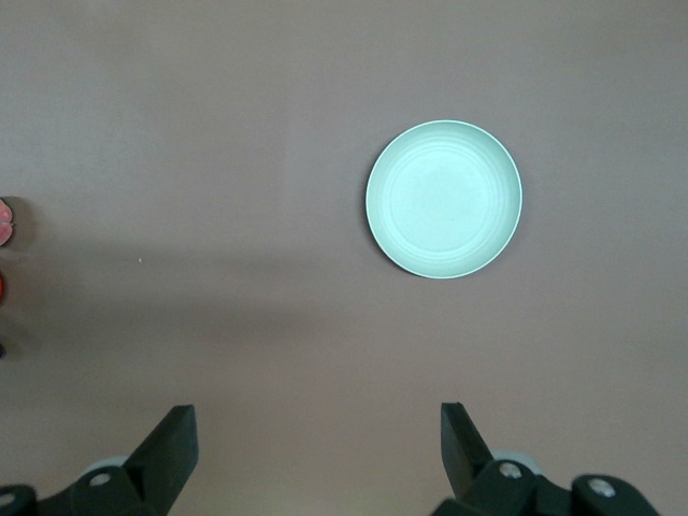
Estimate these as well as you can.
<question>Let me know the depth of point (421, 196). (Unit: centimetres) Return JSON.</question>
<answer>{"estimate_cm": 60.3}</answer>
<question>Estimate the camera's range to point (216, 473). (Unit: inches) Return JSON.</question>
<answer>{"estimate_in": 26.1}</answer>
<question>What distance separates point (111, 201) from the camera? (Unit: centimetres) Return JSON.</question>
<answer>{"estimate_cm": 60.5}</answer>
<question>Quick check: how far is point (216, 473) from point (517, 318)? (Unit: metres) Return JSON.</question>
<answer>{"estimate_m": 0.534}</answer>
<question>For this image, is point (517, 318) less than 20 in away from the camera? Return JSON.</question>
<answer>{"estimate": false}</answer>
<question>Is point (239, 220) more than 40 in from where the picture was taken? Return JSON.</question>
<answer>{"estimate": false}</answer>
